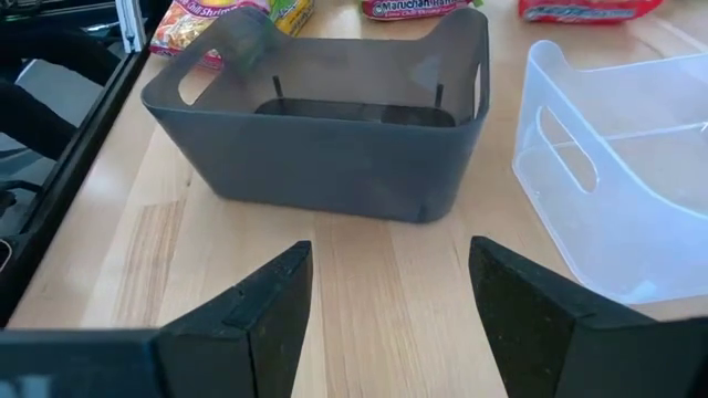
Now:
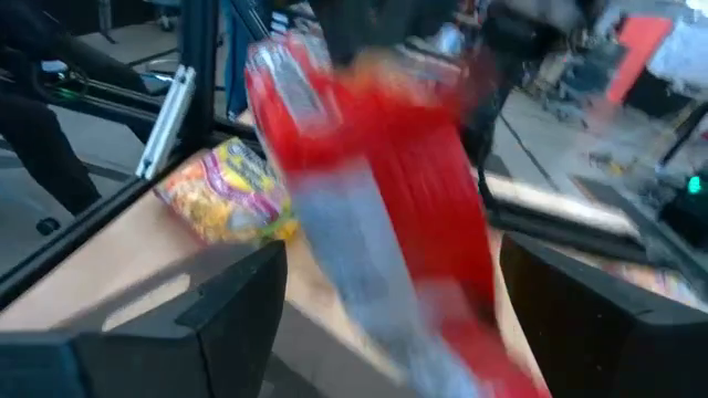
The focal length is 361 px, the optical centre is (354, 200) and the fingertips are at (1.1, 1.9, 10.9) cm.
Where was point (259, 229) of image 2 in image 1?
[258, 28]
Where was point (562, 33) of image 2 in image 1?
out of view
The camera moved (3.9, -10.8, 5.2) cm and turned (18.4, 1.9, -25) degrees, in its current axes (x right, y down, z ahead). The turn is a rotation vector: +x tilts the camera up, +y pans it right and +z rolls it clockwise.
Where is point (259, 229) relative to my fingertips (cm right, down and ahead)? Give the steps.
In image 1: (258, 28)
Lens distortion: small
With the camera's turn undone = (258, 28) rotated by (-18.4, -1.9, 25) degrees = (307, 128)
Shift in y = 128 − 229 = -101 px
Pixels from centre = 128 − 200 = -72 px
Depth = (focal length × move down − pixels from centre × move ahead) ÷ shift = (361 × (-10.8) − (-72) × 5.2) ÷ (-101) = (-3898.8 − (-374.4)) ÷ (-101) = -3524.4 ÷ (-101) = 34.9 cm
Right of the camera = (x − centre x) × depth ÷ focal length = (259 − 354) × 34.9 ÷ 361 = -9.2 cm
Down from the camera = (y − centre y) × depth ÷ focal length = (229 − 200) × 34.9 ÷ 361 = 2.8 cm
Offset = (right, down, depth) − fingertips = (-9.2, 2.8, 34.9) − (1.1, 1.9, 10.9) = (-10.3, 0.9, 24.0) cm
Would closing now pinch that exact spot? no
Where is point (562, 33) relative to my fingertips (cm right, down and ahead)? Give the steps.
In image 1: out of view, so can't triangulate
Depth ≈ 19.2 cm
Right of the camera ≈ 11.2 cm
Down from the camera ≈ -9.0 cm
Offset = (right, down, depth) − fingertips = (11.2, -9.0, 19.2) − (1.1, 1.9, 10.9) = (10.1, -10.9, 8.3) cm
Would closing now pinch that exact spot? no
